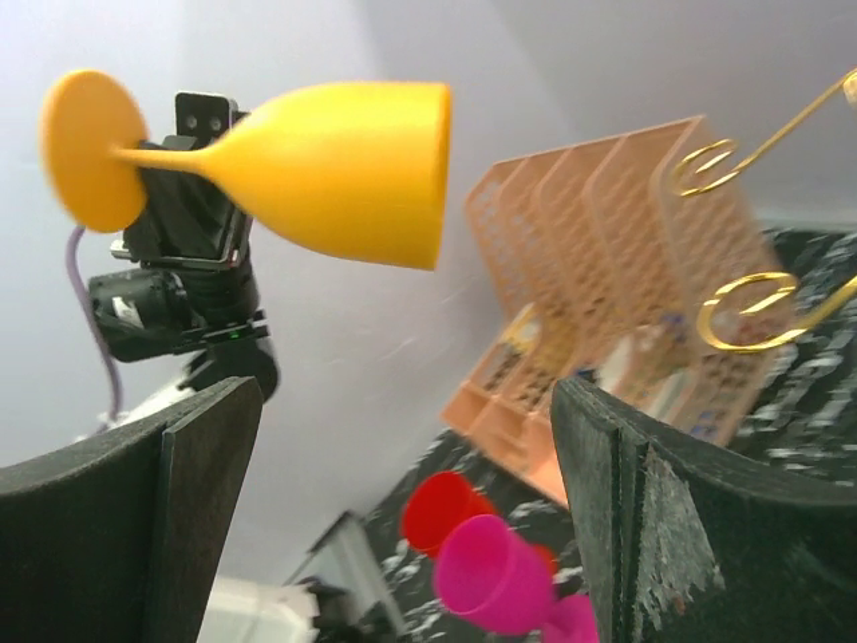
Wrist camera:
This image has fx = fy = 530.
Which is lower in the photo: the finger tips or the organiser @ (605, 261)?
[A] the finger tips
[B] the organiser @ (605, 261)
A

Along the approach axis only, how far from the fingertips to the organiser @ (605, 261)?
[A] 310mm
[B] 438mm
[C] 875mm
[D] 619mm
A

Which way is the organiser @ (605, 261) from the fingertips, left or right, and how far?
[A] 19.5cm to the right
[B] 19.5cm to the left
A

